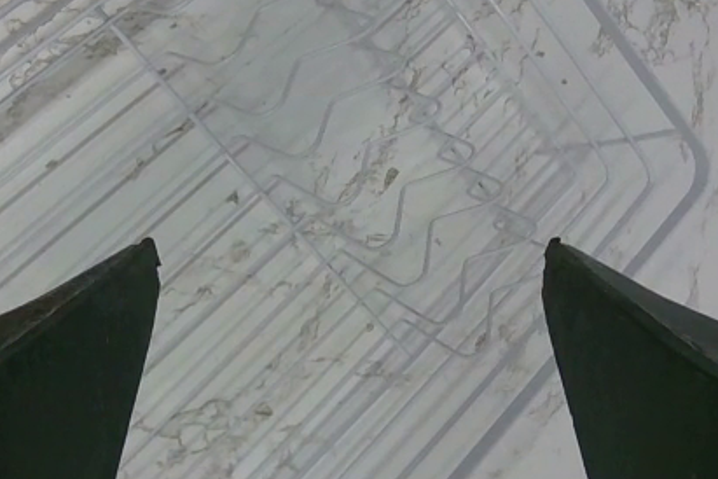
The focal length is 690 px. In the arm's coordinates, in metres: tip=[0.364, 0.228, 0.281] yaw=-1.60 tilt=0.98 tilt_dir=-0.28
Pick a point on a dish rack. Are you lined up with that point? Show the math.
Dish rack: at (318, 62)
Spot straight below the gripper: (194, 232)
Offset right in the picture ≈ 0.074 m
Offset up in the picture ≈ 0.104 m
Picture right, in the arm's axes = (cos(yaw), sin(yaw)) = (cos(-1.60), sin(-1.60)) = (-0.029, -1.000)
Picture up, in the arm's axes = (-sin(yaw), cos(yaw)) = (1.000, -0.029)
Move = offset right * picture right + offset up * picture up = 0.074 * (-0.029, -1.000) + 0.104 * (1.000, -0.029) = (0.102, -0.077) m
Target = tip + move = (0.364, 0.228) + (0.102, -0.077) = (0.466, 0.151) m
Distance to move = sqrt(0.102^2 + (-0.077)^2) = 0.128 m
Lined up (within 0.02 m)? 0.128 >= 0.02, so no
